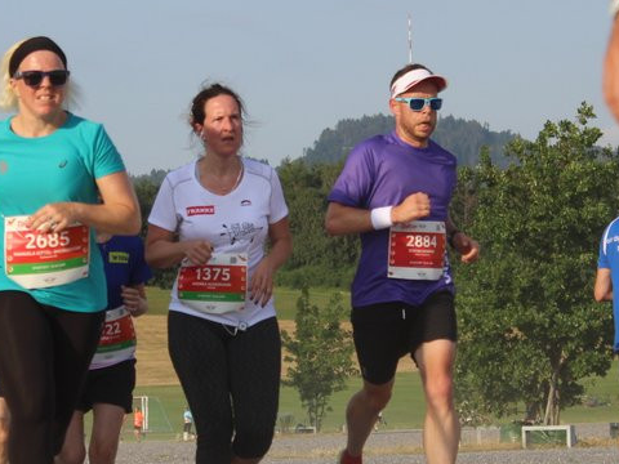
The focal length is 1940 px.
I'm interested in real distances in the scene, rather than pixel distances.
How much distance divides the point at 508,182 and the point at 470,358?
22.4ft

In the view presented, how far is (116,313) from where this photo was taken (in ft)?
37.1

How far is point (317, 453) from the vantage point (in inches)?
1448

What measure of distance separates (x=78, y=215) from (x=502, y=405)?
65.4m

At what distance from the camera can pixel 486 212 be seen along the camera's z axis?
246 ft

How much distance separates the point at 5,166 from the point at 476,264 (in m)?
65.5

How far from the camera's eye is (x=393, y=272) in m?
10.8

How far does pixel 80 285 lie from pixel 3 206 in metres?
0.53

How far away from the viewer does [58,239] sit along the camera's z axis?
8.74 m

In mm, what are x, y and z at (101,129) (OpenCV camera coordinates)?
(-988, -486, 9199)

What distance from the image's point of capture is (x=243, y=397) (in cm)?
1022

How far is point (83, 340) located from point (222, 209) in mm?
1884

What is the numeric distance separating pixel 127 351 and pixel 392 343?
63.5 inches

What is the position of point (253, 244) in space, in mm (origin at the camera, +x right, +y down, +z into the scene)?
(-304, 66, 10510)

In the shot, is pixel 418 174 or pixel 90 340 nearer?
pixel 90 340

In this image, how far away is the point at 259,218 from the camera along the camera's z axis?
10616 mm

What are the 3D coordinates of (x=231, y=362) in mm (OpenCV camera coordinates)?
(-412, 690, 10265)

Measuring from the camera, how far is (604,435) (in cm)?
5051

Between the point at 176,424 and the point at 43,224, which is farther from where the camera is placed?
the point at 176,424

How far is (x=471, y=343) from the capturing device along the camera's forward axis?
73.3m

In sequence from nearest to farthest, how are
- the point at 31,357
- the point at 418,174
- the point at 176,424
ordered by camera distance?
the point at 31,357
the point at 418,174
the point at 176,424

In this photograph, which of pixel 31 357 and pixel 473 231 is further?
pixel 473 231

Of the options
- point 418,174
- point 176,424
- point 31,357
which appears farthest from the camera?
point 176,424
